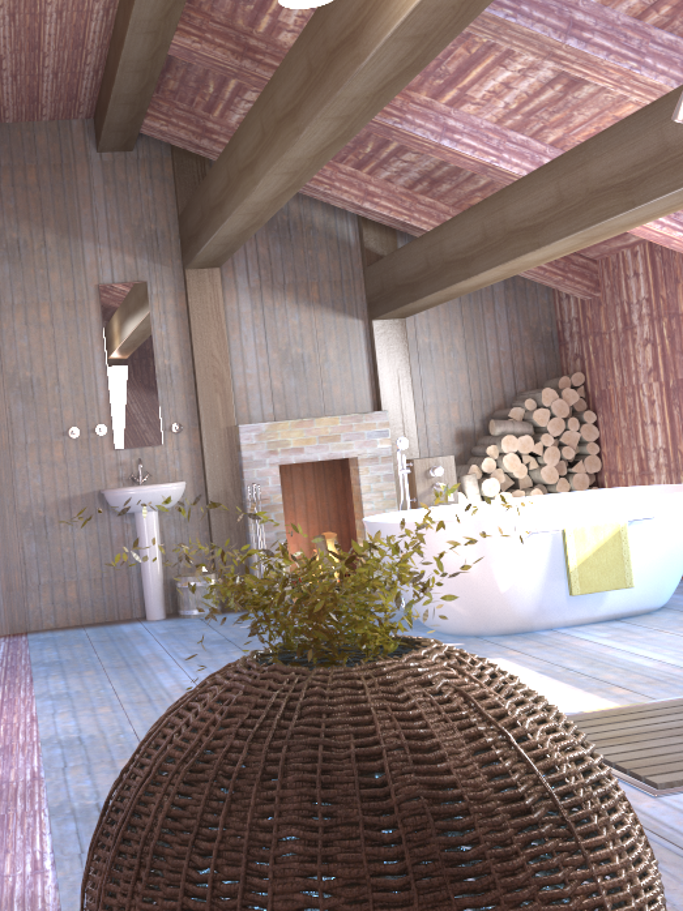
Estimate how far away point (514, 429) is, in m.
8.40
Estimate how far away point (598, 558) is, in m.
5.97
